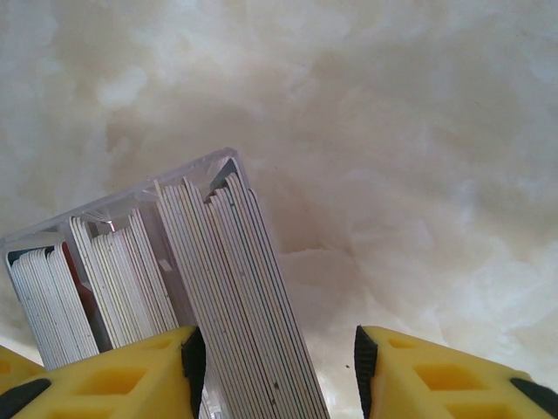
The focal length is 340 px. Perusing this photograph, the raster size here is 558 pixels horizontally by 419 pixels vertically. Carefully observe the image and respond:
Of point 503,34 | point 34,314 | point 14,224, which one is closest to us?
point 34,314

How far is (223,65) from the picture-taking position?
0.493ft

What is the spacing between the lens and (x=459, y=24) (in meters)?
0.135

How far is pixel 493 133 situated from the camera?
13.7 cm

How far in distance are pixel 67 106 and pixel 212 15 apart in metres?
0.082

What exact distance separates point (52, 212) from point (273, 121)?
11.9 cm

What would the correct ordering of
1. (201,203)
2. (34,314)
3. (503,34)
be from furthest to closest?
(503,34), (34,314), (201,203)

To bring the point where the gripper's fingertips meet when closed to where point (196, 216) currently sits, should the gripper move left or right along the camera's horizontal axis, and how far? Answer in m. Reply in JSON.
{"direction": "left", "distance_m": 0.022}

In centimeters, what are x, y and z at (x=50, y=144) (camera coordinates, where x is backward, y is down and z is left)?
(-16.6, -3.4, 11.2)

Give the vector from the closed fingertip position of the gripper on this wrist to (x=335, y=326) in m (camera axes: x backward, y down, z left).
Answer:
(-0.061, 0.016, -0.025)

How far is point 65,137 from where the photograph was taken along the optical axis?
165 millimetres

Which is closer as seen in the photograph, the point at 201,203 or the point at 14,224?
the point at 201,203

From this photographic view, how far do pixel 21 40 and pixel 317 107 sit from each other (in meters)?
0.146

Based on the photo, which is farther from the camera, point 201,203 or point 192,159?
point 192,159

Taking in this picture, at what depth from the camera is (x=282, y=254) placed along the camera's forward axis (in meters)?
0.155

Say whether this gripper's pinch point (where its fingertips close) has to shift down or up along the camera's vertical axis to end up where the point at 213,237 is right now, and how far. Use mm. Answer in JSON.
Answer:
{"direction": "up", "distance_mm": 29}

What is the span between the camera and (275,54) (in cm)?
14.6

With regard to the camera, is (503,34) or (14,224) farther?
(14,224)

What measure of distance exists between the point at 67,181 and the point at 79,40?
0.066m

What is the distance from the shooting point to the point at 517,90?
13.4 cm

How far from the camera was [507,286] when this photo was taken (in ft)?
0.465

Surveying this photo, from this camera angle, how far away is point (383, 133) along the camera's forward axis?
143 mm

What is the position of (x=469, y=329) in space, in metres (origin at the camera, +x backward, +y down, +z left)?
(-0.146, 0.050, -0.082)

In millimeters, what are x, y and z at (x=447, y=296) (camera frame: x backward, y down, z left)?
(-146, 36, -72)

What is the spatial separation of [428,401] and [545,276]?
118mm

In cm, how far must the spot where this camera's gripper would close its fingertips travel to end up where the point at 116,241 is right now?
5.6

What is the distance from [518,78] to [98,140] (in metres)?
0.183
